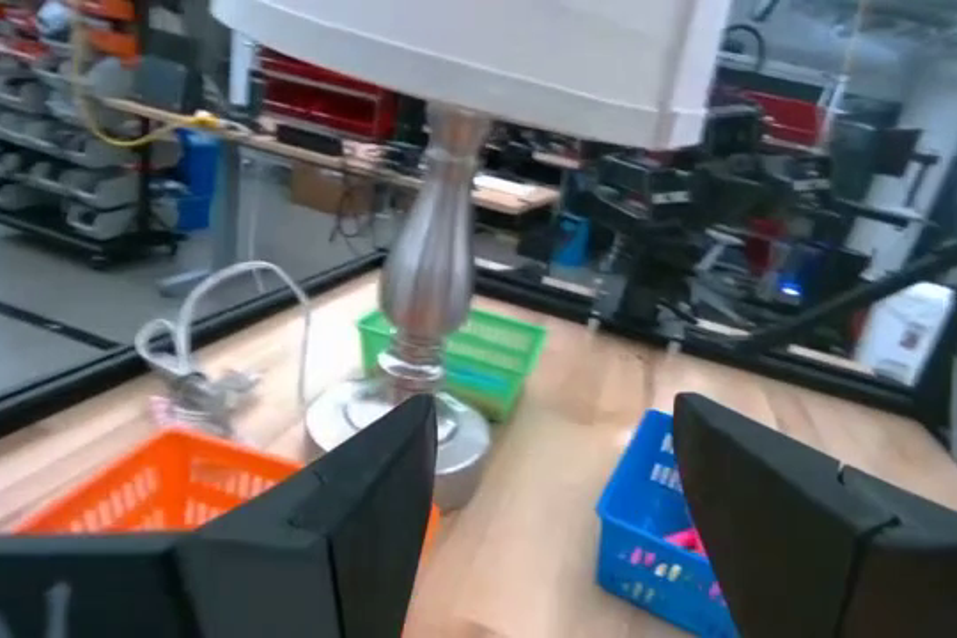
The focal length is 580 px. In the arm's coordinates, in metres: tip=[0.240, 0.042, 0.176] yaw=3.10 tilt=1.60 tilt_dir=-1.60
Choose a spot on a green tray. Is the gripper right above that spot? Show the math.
Green tray: at (474, 365)
Going straight down, the gripper lands: below the picture
Offset right in the picture ≈ -0.010 m
Offset up in the picture ≈ 0.346 m
Picture right, in the arm's axes = (cos(yaw), sin(yaw)) = (cos(3.10), sin(3.10)) = (-0.999, 0.042)
Picture up, in the arm's axes = (-sin(yaw), cos(yaw)) = (-0.042, -0.999)
Move = offset right × picture right + offset up × picture up = -0.010 × (-0.999, 0.042) + 0.346 × (-0.042, -0.999) = (-0.005, -0.346) m
Goal = tip + move = (0.240, 0.042) + (-0.005, -0.346) = (0.235, -0.304) m
Distance to move = √((-0.005)² + (-0.346)²) = 0.346 m
Lined up (within 0.02 m)? 0.346 ≥ 0.02, so no
